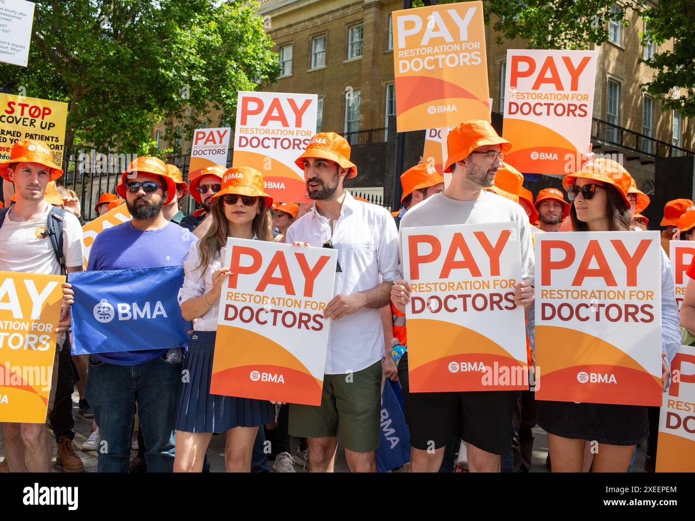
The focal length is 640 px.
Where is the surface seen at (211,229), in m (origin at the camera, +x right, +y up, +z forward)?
(-0.78, 0.18, 3.67)

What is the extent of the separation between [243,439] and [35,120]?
5.56m

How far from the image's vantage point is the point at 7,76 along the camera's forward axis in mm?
19806

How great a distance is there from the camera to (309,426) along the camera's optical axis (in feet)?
12.0

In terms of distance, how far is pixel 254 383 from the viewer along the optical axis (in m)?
3.47

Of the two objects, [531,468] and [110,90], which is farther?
[110,90]

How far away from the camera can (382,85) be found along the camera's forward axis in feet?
88.2

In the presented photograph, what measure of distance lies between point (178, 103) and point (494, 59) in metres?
11.2

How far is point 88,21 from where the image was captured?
18466 millimetres

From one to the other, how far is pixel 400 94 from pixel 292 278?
2.25 m

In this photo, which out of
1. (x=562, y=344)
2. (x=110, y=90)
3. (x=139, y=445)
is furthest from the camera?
(x=110, y=90)

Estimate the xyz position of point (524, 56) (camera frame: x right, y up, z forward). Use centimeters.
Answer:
(149, 172, 541)

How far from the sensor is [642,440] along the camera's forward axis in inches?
130

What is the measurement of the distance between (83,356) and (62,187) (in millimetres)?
2096

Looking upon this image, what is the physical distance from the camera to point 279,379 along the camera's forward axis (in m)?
3.48

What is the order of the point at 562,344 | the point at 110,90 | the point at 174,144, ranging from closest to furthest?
the point at 562,344
the point at 110,90
the point at 174,144

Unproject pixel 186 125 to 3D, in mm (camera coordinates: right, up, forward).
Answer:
(-5841, 4904, 23288)

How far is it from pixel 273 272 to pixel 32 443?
1807 mm

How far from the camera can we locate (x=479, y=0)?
17.0 feet

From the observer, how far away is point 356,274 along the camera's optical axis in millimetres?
3605

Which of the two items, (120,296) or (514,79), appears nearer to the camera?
(120,296)

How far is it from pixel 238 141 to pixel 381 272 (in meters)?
3.06

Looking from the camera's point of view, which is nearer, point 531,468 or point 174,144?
point 531,468
